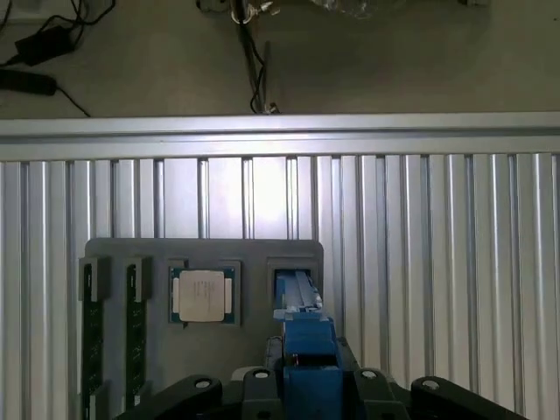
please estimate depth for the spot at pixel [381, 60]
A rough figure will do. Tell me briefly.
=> That's 116 cm.
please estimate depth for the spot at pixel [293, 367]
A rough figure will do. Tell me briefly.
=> That's 12 cm.
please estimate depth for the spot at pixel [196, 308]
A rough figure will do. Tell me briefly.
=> That's 28 cm.
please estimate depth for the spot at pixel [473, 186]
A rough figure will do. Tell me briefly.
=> That's 31 cm.
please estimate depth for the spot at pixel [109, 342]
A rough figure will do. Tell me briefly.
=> That's 29 cm.
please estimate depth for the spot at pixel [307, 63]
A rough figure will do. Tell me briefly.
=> That's 115 cm.
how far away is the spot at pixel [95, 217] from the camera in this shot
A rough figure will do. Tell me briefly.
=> That's 30 cm.
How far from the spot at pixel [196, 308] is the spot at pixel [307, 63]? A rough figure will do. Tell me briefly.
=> ~106 cm
